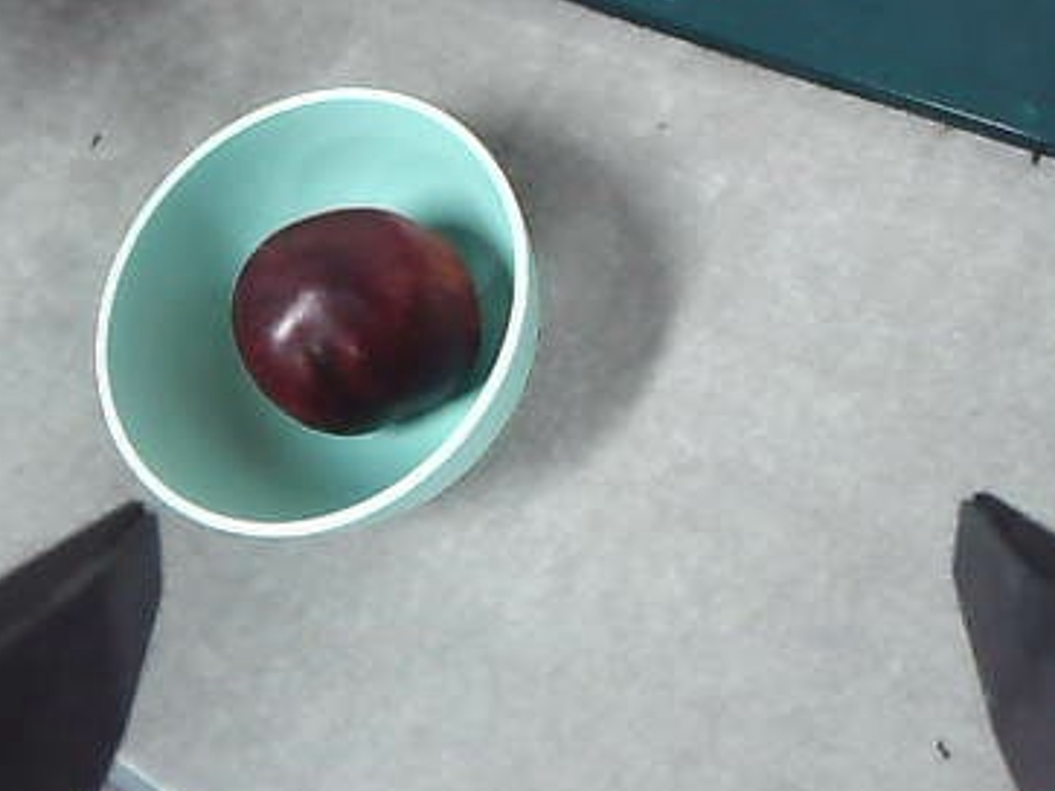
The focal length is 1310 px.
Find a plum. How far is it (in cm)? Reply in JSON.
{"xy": [356, 318], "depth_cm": 32.5}
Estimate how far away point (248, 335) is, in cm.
33.2
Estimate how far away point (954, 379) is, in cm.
33.2
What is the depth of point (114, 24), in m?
0.46
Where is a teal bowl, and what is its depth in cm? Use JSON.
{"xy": [207, 446], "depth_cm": 34.5}
